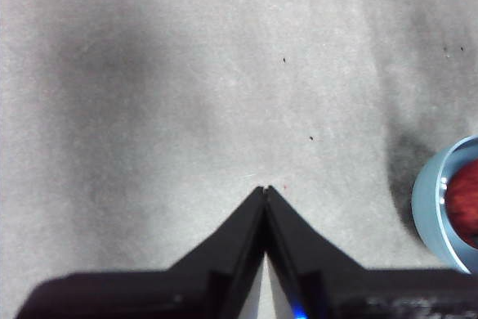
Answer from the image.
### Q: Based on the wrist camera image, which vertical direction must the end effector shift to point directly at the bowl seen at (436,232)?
Down.

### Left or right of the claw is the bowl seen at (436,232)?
Right.

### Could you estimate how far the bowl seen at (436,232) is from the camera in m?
0.282 m.

